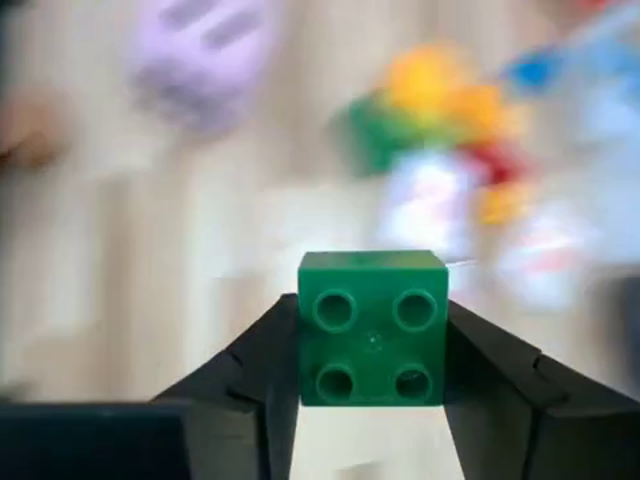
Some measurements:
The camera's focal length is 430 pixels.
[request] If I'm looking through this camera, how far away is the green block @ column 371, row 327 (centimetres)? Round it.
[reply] About 9cm
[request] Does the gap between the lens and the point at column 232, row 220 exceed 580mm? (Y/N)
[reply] N
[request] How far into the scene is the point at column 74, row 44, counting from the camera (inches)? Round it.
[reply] About 13in
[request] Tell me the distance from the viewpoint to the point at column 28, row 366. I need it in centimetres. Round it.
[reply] About 28cm
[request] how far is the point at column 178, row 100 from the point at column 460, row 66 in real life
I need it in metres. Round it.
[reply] About 0.28m
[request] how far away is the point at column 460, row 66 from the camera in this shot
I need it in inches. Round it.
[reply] About 17in
